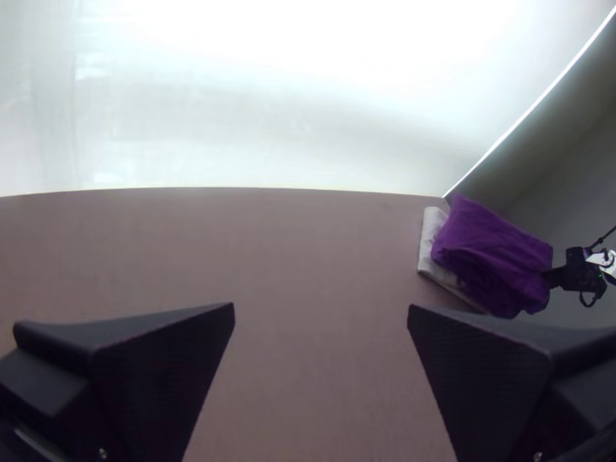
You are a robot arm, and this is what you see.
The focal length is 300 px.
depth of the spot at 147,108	41.3 cm.
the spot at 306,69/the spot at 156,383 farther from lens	The spot at 306,69.
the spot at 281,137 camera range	59.7 cm.
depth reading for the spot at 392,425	34.9 cm.
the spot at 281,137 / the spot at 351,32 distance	26.0 cm.
